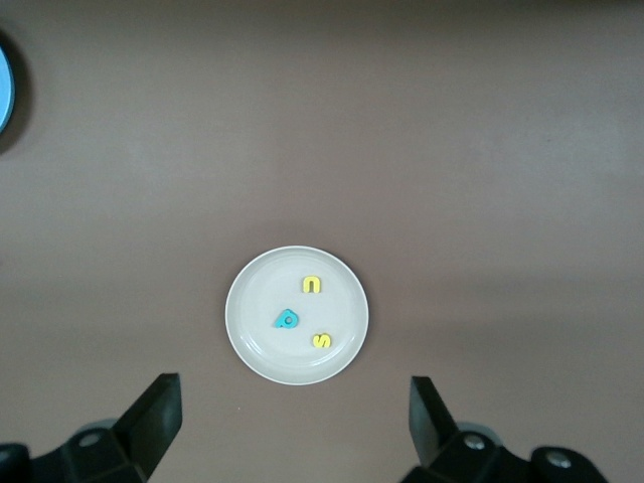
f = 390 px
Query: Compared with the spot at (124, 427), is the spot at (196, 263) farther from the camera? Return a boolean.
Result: true
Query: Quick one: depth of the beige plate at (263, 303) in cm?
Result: 55.5
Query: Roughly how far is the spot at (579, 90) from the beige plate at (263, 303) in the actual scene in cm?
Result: 52.4
